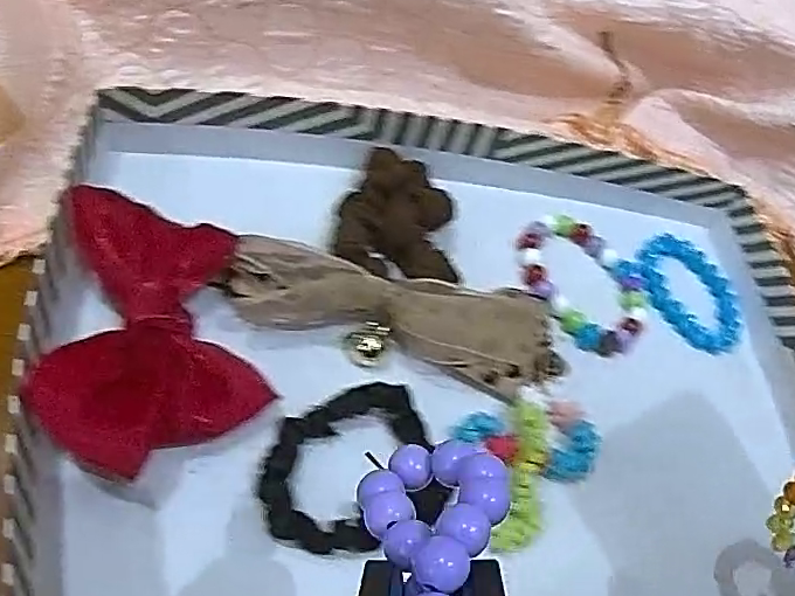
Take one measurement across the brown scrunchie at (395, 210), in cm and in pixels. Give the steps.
True size ≈ 4.9 cm
Edges: (335, 207), (453, 218)
Size in the image = √((453 − 335)² + (218 − 207)²) = 119 px
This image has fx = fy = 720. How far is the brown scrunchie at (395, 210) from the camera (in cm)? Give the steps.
Distance from the camera = focal length × true size / size in the image = 720 × 4.9 / 119 = 29.6 cm
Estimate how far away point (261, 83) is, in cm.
32.9
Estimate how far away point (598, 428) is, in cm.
29.0
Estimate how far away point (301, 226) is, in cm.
29.2
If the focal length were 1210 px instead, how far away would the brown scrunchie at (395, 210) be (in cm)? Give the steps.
Distance from the camera = focal length × true size / size in the image = 1210 × 4.9 / 119 = 49.8 cm
